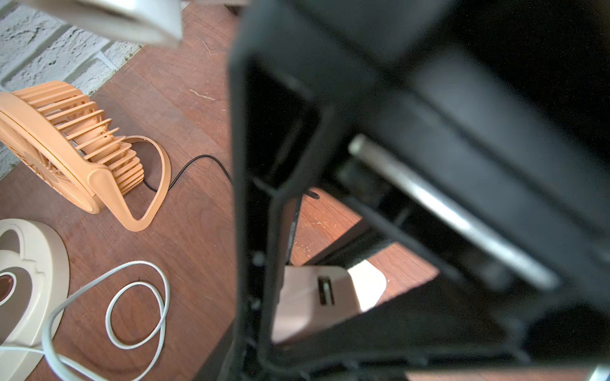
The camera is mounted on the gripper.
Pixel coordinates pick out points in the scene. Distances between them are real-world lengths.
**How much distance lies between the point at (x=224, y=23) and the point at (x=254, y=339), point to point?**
approximately 46 centimeters

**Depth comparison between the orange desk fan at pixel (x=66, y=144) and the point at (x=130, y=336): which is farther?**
the point at (x=130, y=336)

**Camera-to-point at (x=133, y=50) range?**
approximately 39 centimeters

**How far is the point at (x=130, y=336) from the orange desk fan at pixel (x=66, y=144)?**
approximately 21 centimeters

